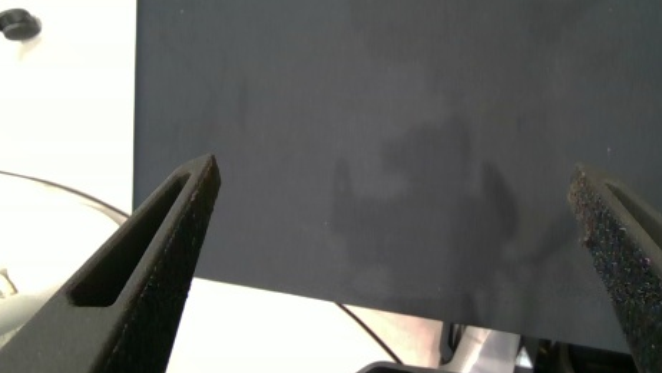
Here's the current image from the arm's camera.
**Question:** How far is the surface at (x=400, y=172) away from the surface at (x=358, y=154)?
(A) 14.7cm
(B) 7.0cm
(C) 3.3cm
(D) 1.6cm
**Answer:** C

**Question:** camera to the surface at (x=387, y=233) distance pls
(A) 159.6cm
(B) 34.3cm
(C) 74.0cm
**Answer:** B

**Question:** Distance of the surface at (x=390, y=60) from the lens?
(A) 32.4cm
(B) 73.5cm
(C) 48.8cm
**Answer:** A

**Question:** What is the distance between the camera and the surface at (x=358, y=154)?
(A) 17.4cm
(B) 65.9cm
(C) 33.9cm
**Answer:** C

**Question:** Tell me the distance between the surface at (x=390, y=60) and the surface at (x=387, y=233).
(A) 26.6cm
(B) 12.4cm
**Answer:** B

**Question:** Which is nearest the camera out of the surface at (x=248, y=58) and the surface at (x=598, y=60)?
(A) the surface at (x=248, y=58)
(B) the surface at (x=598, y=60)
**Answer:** B

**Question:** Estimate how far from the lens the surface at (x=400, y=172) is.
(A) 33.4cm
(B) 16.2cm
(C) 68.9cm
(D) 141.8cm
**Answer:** A

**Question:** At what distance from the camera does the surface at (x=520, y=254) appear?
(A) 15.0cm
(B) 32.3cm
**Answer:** B

